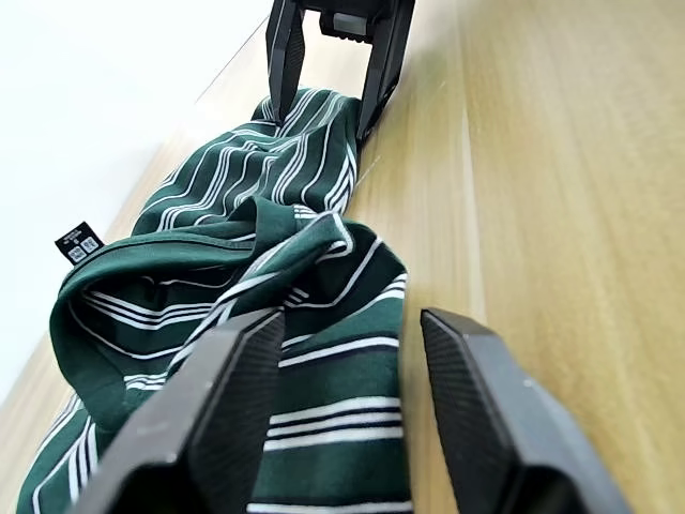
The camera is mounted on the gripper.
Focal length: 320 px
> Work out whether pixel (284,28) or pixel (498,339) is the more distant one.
pixel (284,28)
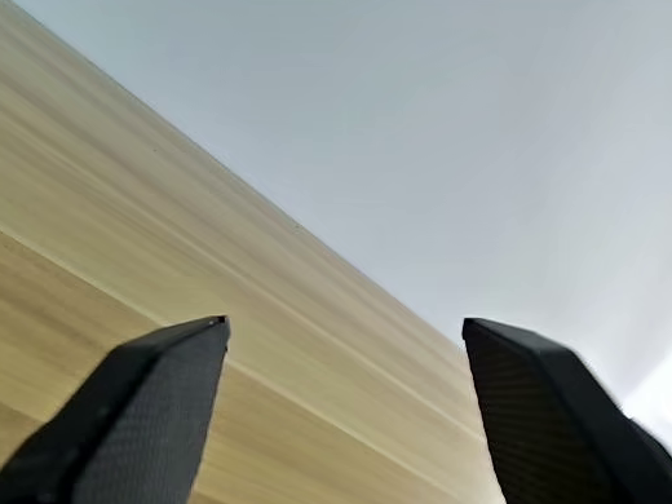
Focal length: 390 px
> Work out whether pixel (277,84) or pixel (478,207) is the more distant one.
pixel (478,207)
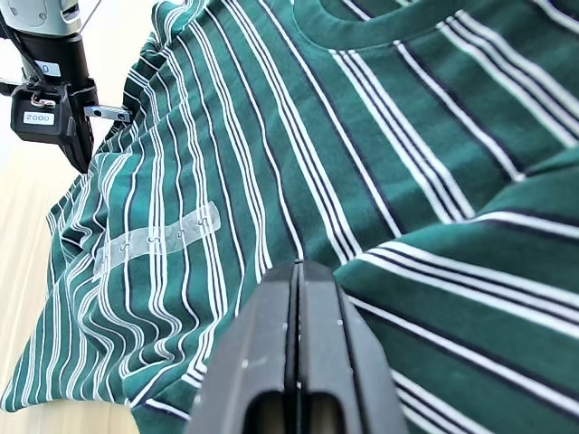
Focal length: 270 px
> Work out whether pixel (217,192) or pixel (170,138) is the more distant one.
pixel (170,138)
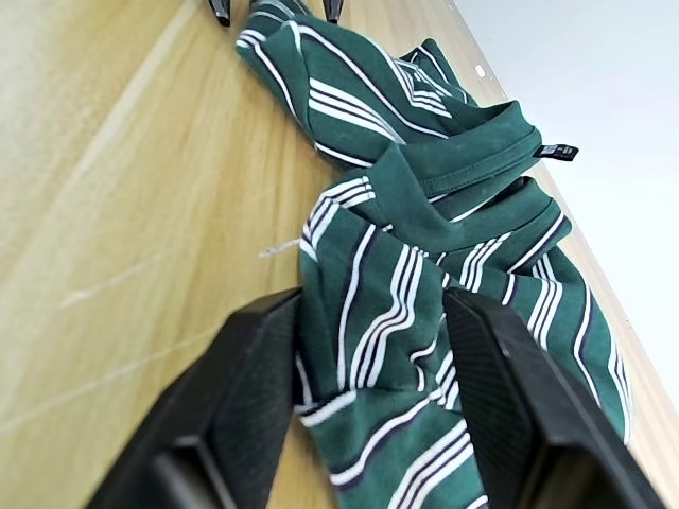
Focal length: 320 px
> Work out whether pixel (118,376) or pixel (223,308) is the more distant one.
pixel (223,308)
